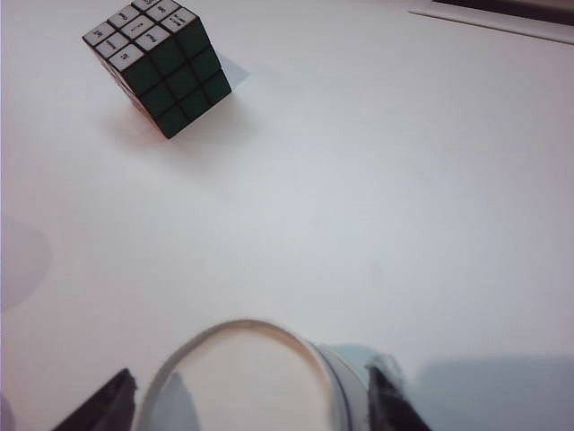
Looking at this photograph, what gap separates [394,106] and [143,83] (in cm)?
15.3

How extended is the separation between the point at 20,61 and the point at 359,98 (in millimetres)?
323

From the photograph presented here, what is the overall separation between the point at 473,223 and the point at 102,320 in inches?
7.98

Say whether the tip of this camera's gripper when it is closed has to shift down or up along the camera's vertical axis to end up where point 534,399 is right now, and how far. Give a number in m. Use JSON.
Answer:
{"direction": "down", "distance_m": 0.037}

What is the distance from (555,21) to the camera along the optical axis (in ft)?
0.843

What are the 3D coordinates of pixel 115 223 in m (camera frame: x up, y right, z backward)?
(-0.006, -0.111, -0.257)

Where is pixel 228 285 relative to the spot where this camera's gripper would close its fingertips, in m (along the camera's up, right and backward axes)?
(-0.001, -0.025, -0.122)

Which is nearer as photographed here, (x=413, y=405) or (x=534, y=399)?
(x=413, y=405)

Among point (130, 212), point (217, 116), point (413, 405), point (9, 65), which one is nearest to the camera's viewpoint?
point (413, 405)

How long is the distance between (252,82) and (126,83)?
3.48 inches

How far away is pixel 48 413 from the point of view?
20.5 centimetres

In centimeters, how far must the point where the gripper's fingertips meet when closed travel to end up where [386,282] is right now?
11.8

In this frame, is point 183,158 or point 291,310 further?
point 183,158

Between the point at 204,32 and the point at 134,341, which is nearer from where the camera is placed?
the point at 134,341

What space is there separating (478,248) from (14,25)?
0.481m

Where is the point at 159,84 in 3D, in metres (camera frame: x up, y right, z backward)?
(0.080, -0.082, -0.253)

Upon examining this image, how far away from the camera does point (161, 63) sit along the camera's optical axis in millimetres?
245

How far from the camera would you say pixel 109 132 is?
300mm

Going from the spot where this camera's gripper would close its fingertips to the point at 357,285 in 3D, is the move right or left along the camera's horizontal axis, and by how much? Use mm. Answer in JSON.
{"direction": "right", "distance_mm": 41}

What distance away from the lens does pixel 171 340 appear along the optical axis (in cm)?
21.0

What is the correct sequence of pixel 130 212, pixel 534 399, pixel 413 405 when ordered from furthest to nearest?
pixel 130 212
pixel 534 399
pixel 413 405

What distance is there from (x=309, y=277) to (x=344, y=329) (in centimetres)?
3.2

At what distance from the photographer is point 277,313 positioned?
204mm

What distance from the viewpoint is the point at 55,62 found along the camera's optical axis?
0.363 metres

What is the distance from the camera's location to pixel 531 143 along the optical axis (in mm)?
219

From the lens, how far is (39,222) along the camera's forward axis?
271 mm

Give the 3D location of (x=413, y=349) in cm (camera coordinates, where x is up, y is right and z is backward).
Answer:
(-6.0, 5.4, -18.2)
